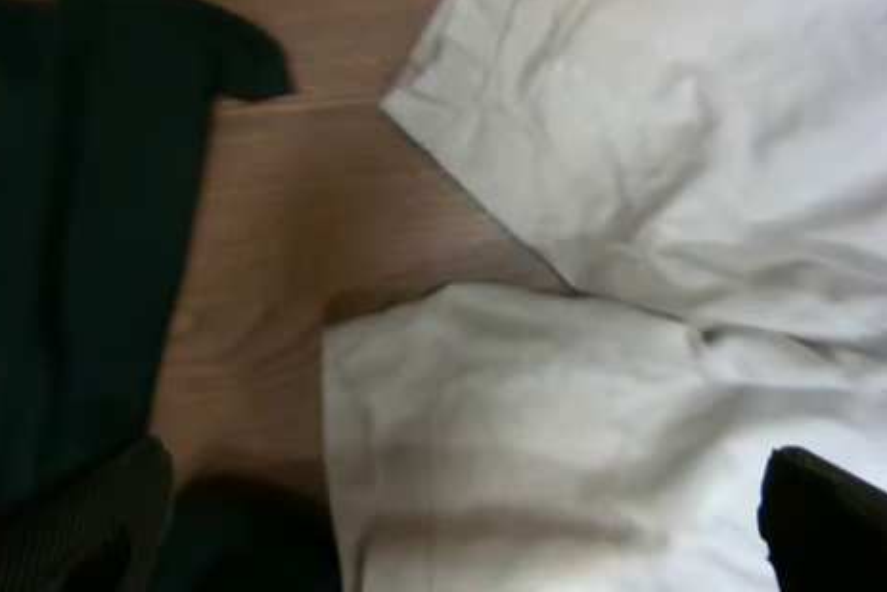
State whether the black cloth near (35, 102) appears left or right of the gripper.
[a] left [b] right

a

how much further forward from the fingertips to the black cloth near (35, 102)
[a] 0.102 m [b] 0.410 m [c] 0.204 m [d] 0.823 m

c

How much should the hand move up or down, in its own frame, to line up with the black cloth near (35, 102), in metres?

up: 0.010 m

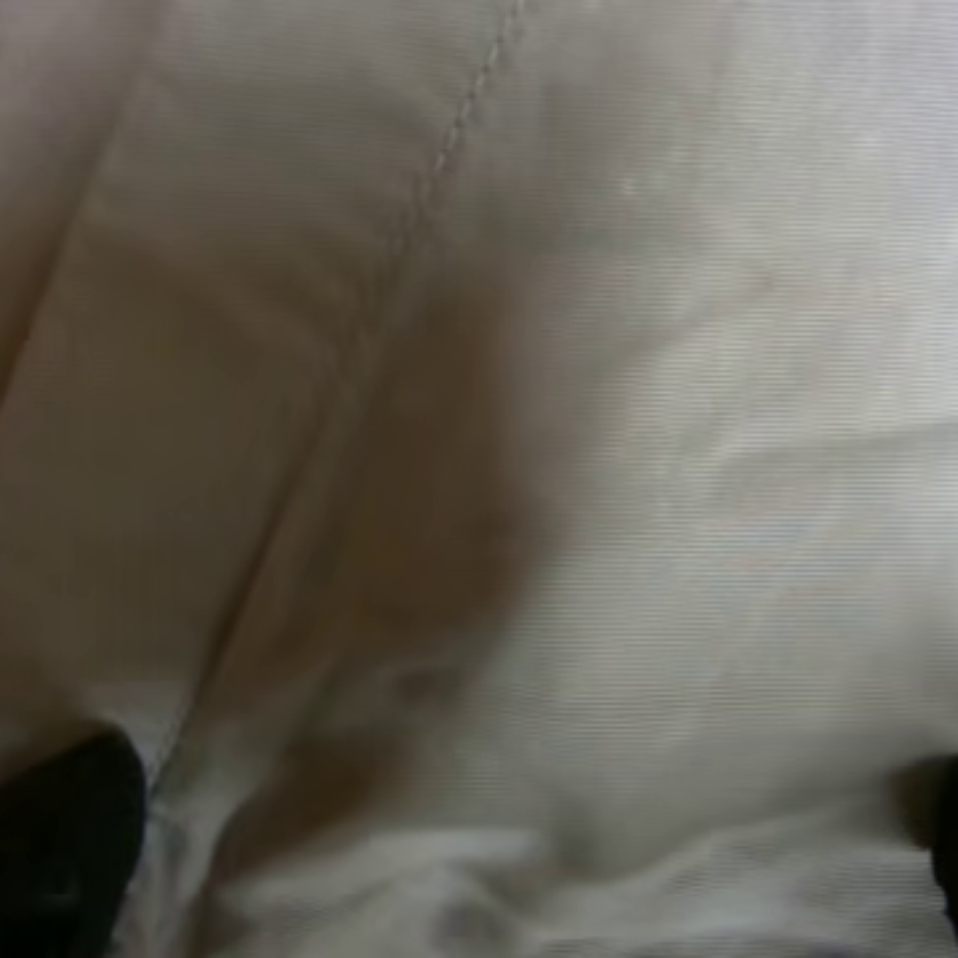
how much further forward from the fingertips to the beige cloth near (632, 413)
[metres]

0.010 m

How much should the hand move up or down, in its own frame, to line up with the beige cloth near (632, 413)?
[a] up: 0.040 m [b] down: 0.040 m

a

